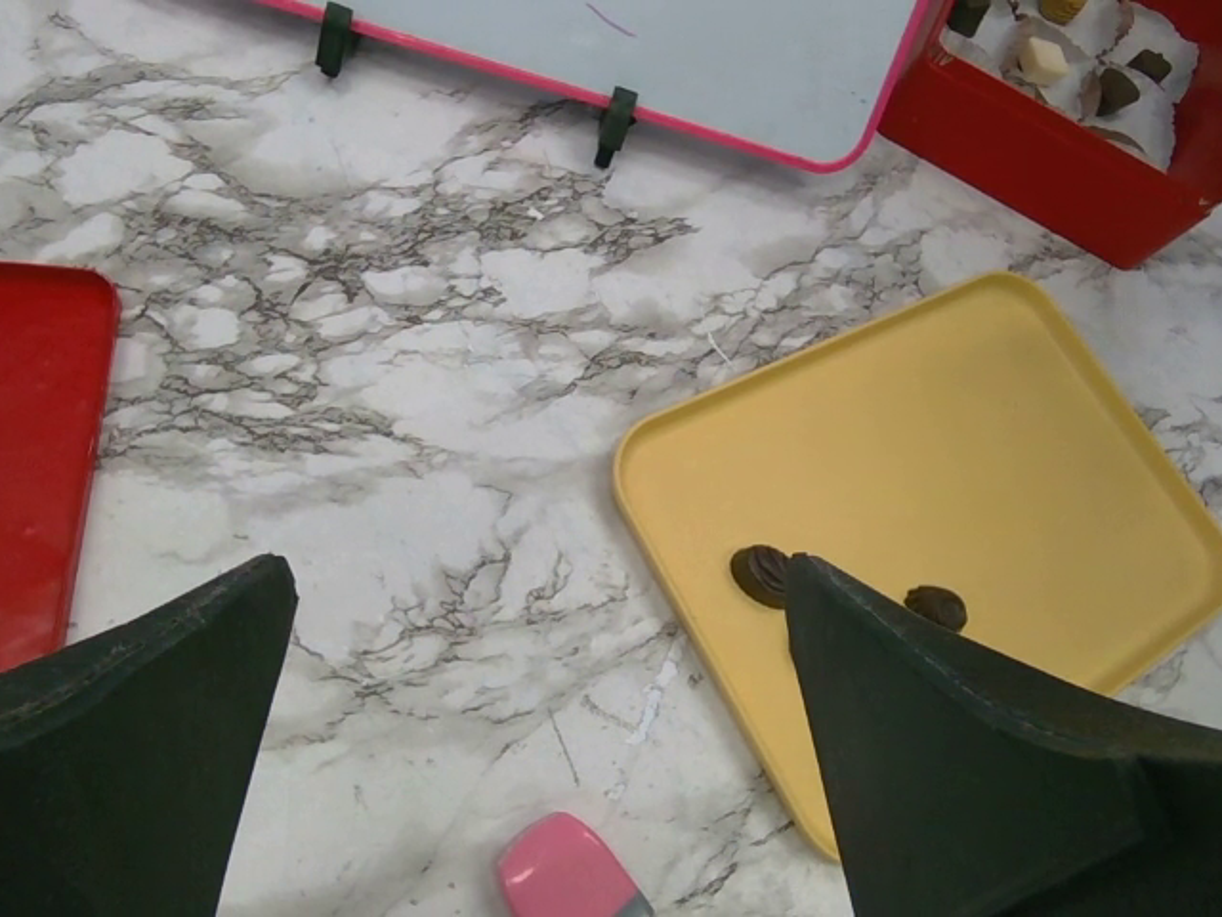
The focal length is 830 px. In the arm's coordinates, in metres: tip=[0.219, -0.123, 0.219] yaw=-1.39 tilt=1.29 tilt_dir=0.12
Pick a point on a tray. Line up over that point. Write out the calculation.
Tray: pixel (930, 453)
Spot straight below the gripper: (443, 716)
Gap right in the image: about 0.248 m
Gap up in the image: about 0.139 m
Image right, in the arm's axes = (cos(yaw), sin(yaw)) = (cos(-1.39), sin(-1.39)) = (0.180, -0.984)
Image up, in the arm's axes = (-sin(yaw), cos(yaw)) = (0.984, 0.180)
Move = gap right * image right + gap up * image up = 0.248 * (0.180, -0.984) + 0.139 * (0.984, 0.180) = (0.181, -0.219) m
New position = tip + move = (0.219, -0.123) + (0.181, -0.219) = (0.400, -0.342) m
Length of the move = sqrt(0.181^2 + (-0.219)^2) = 0.284 m
Lined up before the move (within 0.02 m)? 0.284 >= 0.02, so no
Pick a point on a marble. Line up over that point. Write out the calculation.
Marble: pixel (424, 300)
Spot straight below the gripper: (443, 716)
Gap right in the image: about -0.020 m
Gap up in the image: about 0.195 m
Image right, in the arm's axes = (cos(yaw), sin(yaw)) = (cos(-1.39), sin(-1.39)) = (0.180, -0.984)
Image up, in the arm's axes = (-sin(yaw), cos(yaw)) = (0.984, 0.180)
Move = gap right * image right + gap up * image up = -0.020 * (0.180, -0.984) + 0.195 * (0.984, 0.180) = (0.188, 0.055) m
New position = tip + move = (0.219, -0.123) + (0.188, 0.055) = (0.407, -0.068) m
Length of the move = sqrt(0.188^2 + 0.055^2) = 0.196 m
Lined up before the move (within 0.02 m)? 0.196 >= 0.02, so no
